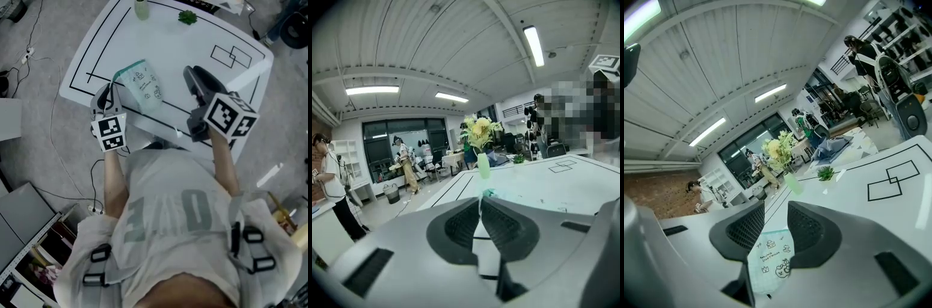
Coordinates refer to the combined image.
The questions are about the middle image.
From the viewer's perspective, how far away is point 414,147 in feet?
11.421

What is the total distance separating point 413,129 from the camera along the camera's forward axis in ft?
11.353

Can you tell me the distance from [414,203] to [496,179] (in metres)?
2.063

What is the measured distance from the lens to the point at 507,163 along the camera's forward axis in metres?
0.998

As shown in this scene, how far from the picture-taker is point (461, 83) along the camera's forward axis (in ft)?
7.765

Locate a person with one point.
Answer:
(330, 181)

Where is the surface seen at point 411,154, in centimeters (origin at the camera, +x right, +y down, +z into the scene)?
(-144.4, 0.9, 226.7)

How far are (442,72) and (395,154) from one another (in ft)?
10.100

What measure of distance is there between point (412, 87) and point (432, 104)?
1.279m

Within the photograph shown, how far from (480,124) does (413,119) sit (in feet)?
13.010

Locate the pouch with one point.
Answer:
(489,193)

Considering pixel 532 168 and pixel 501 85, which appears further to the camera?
pixel 501 85

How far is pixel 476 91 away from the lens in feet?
9.638

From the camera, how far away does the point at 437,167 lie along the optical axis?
288.5cm

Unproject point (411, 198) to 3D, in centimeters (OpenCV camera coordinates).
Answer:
(-135.1, 108.2, 196.3)

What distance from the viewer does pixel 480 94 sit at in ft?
10.208

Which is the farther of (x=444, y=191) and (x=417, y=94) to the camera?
(x=417, y=94)

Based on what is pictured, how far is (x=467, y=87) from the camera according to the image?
8.612 ft

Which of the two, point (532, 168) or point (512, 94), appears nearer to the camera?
point (532, 168)
